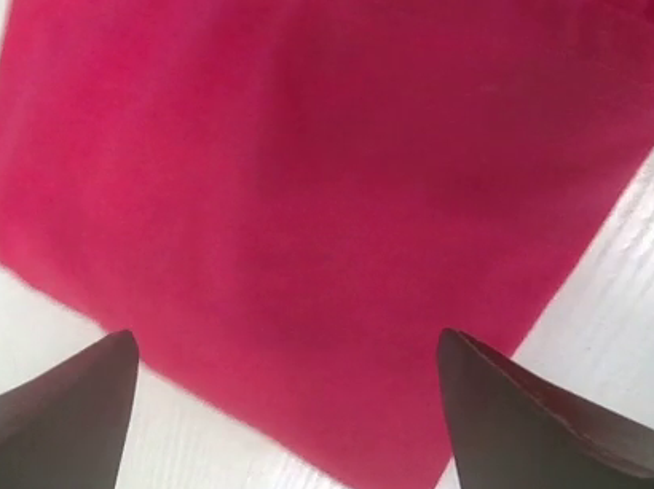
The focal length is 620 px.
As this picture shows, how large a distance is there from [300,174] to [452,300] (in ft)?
0.217

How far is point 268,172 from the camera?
0.691 feet

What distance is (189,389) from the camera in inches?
9.39

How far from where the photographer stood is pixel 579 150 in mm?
183

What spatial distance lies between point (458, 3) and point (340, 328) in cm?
11.1

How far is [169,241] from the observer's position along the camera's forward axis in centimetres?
22.6

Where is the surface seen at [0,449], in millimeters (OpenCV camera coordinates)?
(-43, 27, 77)

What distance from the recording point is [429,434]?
8.86 inches

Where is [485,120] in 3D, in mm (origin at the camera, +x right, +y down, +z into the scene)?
(47, -37, 187)

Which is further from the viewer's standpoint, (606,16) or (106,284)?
(106,284)

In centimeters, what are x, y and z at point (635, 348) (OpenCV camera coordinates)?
(10.1, 3.4, 20.4)

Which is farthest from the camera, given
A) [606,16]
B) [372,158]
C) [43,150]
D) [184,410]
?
[184,410]

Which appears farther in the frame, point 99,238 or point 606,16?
point 99,238

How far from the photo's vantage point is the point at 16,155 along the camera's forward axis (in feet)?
0.763

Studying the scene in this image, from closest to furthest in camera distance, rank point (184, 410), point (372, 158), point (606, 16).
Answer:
point (606, 16) < point (372, 158) < point (184, 410)

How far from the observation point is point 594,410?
95 millimetres

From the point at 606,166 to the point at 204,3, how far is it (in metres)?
0.135

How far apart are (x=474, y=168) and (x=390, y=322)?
6.0 cm

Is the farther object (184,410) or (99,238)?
(184,410)

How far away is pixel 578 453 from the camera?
0.079 meters

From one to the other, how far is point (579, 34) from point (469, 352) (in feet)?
0.331

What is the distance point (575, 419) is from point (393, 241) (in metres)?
0.119

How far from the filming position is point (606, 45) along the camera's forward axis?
0.572 feet
